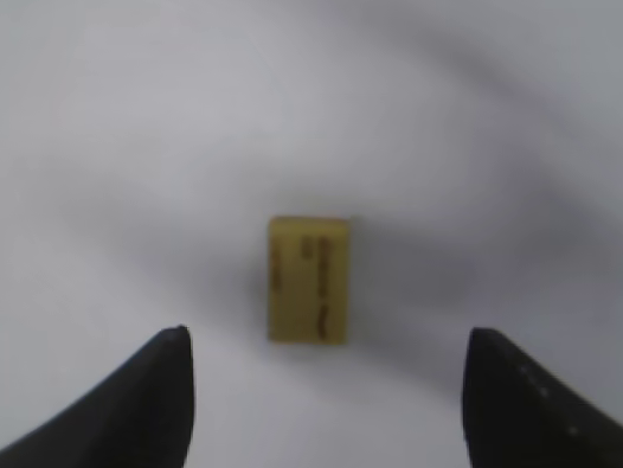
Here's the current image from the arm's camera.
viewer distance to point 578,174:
15.0 centimeters
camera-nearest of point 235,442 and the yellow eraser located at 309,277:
the yellow eraser located at 309,277
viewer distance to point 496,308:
16.1 centimeters
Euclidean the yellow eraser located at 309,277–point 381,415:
5.1 centimeters
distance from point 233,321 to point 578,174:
10.1 centimeters
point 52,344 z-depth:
17.5 centimeters
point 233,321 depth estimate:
16.8 centimeters
